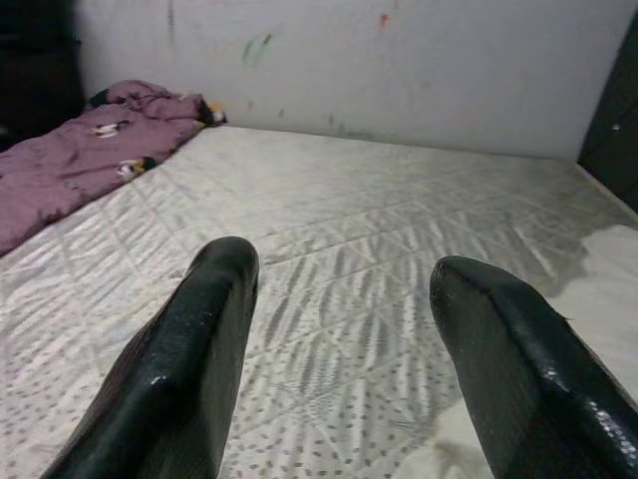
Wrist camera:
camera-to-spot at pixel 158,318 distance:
0.067 metres
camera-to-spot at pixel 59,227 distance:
0.837 metres
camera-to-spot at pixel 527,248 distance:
0.850 metres
